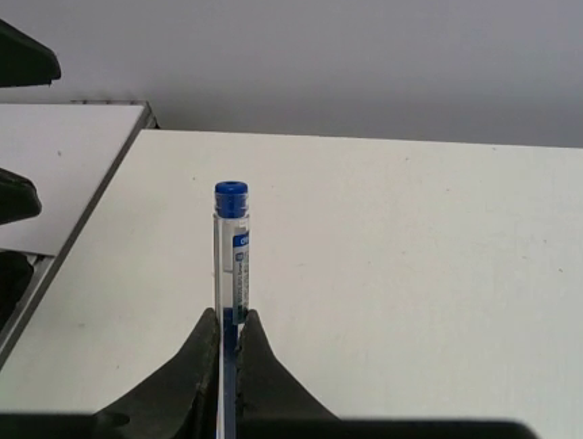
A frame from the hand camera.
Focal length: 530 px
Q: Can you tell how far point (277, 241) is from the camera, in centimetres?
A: 40.4 centimetres
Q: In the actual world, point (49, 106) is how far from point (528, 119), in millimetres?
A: 471 millimetres
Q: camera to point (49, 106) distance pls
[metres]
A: 0.566 metres
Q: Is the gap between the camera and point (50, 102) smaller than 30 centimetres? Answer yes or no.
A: no
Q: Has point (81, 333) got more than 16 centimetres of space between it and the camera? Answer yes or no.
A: yes
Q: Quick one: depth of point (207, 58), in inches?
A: 19.2 inches
